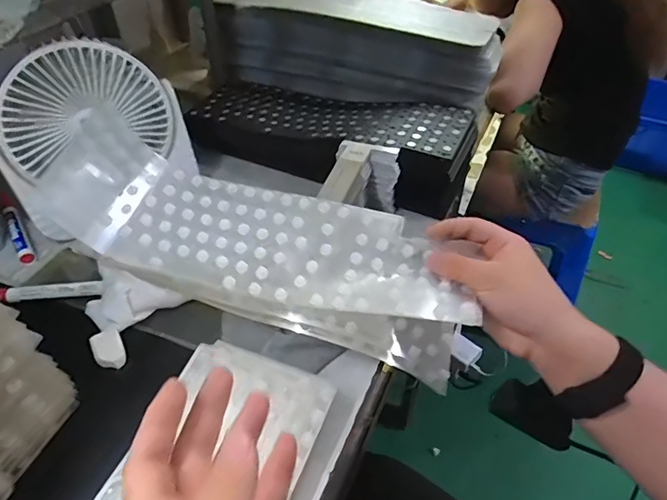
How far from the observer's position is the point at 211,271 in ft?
1.37

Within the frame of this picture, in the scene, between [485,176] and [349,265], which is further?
[485,176]

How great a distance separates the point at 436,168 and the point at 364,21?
0.26 m

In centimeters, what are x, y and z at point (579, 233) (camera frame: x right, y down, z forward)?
(62.3, -4.1, 120.0)

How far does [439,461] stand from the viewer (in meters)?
1.25

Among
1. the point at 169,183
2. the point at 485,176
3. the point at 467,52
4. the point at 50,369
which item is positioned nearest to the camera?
the point at 50,369

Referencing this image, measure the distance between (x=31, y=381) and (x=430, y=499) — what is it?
0.47 meters

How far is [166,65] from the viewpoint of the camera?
3.137 ft

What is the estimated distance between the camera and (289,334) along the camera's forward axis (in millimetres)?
425

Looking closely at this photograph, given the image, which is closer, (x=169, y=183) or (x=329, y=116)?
(x=169, y=183)

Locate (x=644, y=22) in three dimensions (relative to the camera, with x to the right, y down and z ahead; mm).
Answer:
(630, -463, 959)

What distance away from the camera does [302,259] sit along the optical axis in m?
0.43

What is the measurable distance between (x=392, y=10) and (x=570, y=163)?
63.8 cm

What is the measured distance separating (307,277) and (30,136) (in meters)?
0.32

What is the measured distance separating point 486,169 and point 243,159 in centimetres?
69.4

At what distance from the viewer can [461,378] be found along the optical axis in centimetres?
89.2

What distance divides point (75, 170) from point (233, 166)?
215 mm

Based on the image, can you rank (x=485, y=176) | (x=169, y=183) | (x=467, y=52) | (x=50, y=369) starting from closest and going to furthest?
1. (x=50, y=369)
2. (x=169, y=183)
3. (x=467, y=52)
4. (x=485, y=176)

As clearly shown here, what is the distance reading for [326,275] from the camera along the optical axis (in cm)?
41.1

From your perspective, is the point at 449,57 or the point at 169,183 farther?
the point at 449,57

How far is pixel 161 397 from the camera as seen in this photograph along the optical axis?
0.758 ft

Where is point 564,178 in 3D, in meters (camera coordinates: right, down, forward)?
(0.538, -0.166, 1.100)

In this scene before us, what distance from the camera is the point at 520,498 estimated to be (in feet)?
3.88
